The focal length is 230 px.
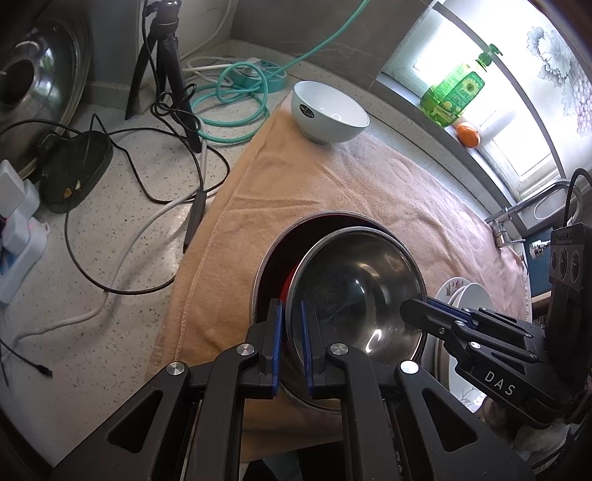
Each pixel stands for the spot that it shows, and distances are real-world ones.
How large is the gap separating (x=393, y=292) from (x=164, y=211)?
8.44 inches

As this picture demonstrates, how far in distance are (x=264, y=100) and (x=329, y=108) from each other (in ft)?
0.348

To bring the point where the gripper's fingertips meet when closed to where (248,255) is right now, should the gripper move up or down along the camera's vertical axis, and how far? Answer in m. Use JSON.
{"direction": "up", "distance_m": 0.027}

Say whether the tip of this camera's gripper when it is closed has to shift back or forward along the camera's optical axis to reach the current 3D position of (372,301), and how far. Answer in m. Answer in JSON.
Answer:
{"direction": "forward", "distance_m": 0.038}

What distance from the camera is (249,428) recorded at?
0.152 m

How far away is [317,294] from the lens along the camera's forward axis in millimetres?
157

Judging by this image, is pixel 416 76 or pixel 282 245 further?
pixel 416 76

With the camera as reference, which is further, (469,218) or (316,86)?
(469,218)

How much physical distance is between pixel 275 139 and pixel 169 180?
0.140 metres

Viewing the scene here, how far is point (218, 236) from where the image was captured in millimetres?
200

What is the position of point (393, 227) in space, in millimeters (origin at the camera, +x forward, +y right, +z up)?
(275, 133, 24)

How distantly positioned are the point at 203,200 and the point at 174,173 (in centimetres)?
7.0

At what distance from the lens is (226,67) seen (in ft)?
0.822

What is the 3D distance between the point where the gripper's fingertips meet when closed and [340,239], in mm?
53

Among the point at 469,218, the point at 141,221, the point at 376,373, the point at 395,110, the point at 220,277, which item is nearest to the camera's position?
the point at 376,373

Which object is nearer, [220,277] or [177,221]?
[220,277]

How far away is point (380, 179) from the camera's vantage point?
12.03 inches

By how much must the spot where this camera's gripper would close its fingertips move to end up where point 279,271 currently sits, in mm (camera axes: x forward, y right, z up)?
(11, -8, 19)

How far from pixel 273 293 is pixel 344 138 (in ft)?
0.715

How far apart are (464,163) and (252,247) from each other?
61.8cm

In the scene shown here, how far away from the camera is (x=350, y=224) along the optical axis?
0.166 metres

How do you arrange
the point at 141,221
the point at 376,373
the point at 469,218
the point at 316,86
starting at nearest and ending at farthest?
the point at 376,373, the point at 141,221, the point at 316,86, the point at 469,218

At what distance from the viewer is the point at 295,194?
24.4cm

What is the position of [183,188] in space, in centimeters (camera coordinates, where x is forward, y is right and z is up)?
(24.2, -12.7, 6.8)

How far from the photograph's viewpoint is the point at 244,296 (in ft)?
0.627

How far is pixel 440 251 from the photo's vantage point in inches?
11.65

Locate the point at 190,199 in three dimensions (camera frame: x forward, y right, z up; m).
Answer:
(0.236, -0.114, 0.052)
